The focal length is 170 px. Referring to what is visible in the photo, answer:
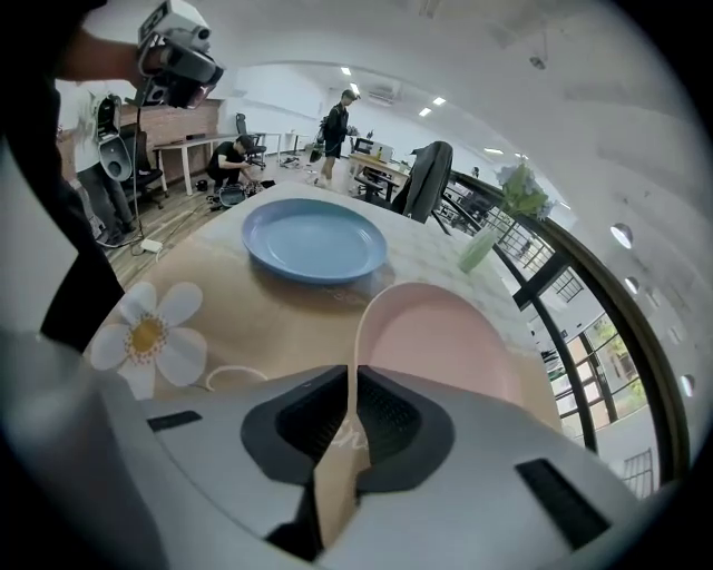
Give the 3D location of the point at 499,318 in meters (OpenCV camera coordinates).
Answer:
(0.338, 0.081, 0.317)

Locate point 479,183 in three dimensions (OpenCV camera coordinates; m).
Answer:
(0.755, -0.611, 0.789)

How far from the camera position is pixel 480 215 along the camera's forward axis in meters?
3.301

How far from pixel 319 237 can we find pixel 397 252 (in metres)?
0.175

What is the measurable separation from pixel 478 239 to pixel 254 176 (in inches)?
145.24

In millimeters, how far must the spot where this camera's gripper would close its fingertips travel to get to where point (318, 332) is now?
89

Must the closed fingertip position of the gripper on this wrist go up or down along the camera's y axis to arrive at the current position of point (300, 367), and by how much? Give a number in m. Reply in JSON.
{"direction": "down", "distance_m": 0.031}

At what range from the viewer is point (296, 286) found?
0.733 feet

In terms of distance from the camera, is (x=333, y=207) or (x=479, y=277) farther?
(x=479, y=277)

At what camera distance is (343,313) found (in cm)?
21.7

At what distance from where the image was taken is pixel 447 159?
0.966 m

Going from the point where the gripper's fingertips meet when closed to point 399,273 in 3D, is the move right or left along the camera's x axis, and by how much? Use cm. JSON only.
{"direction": "right", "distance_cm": 9.3}

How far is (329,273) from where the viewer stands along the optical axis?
251 millimetres

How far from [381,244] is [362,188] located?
11.884 ft

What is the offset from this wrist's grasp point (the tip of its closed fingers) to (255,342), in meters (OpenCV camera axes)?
(-0.096, 0.008, 0.051)

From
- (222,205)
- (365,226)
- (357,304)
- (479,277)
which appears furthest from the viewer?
(222,205)

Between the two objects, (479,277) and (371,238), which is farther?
(479,277)

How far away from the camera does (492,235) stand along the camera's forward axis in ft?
1.090

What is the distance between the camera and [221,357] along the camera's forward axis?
0.440ft

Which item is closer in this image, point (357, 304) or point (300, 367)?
point (300, 367)

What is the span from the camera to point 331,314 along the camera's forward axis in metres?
0.210

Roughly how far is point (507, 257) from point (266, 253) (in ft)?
2.829

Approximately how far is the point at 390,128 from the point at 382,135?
29.0cm

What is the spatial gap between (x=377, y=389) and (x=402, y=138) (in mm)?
5637

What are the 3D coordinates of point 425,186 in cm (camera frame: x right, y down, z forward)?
(51.5, -71.4, 107.8)

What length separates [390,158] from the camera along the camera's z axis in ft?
6.898

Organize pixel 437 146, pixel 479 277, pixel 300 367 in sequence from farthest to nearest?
pixel 437 146
pixel 479 277
pixel 300 367
